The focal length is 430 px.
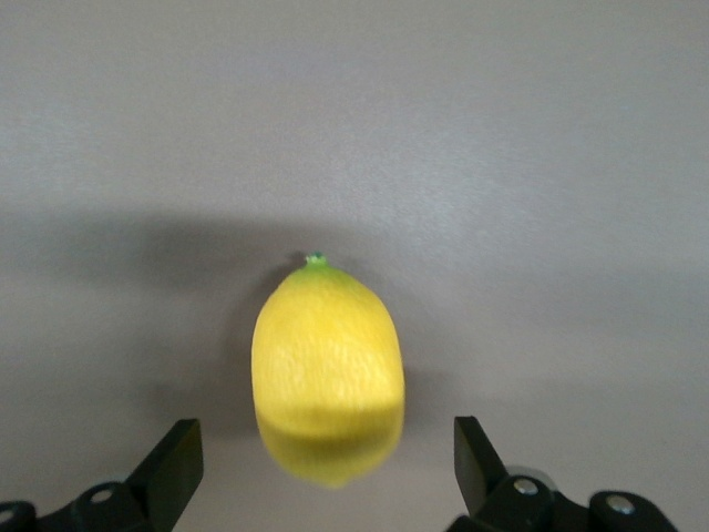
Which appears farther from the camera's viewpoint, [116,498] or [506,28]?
[506,28]

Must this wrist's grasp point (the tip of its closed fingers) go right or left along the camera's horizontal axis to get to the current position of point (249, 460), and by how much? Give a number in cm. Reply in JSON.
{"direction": "left", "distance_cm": 4.0}

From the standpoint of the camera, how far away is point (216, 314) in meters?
0.195

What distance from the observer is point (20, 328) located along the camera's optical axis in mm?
190

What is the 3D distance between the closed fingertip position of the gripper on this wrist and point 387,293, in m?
0.065

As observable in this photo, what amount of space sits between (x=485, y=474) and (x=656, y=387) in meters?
0.152

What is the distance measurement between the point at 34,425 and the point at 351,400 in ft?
0.513

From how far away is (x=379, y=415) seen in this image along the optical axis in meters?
0.148

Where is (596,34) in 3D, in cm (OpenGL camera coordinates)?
(11.0, 10.7, -19.5)

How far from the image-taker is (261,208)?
19.2 cm

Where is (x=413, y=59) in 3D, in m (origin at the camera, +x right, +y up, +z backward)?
(0.025, 0.093, -0.190)

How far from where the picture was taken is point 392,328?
0.543 feet

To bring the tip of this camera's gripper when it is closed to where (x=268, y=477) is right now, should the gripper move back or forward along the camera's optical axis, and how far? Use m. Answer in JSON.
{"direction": "forward", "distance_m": 0.040}

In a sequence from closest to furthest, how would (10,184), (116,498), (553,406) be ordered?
(116,498), (10,184), (553,406)

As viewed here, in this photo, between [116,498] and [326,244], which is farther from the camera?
[326,244]

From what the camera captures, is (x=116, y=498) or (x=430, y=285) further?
(x=430, y=285)

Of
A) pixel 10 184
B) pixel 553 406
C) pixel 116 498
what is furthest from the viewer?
pixel 553 406

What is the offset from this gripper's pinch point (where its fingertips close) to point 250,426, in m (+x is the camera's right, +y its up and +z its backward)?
(-0.039, -0.015, -0.037)

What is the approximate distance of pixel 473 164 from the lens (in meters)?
0.197

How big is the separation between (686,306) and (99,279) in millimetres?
280

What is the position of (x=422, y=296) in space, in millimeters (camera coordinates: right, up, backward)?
(31, -13, -201)

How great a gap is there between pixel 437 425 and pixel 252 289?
0.360 feet

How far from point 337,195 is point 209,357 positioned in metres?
0.094

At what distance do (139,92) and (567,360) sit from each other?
0.765ft

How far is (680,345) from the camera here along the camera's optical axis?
0.212 meters

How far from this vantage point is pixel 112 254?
0.190 m

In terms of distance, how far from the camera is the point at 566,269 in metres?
0.204
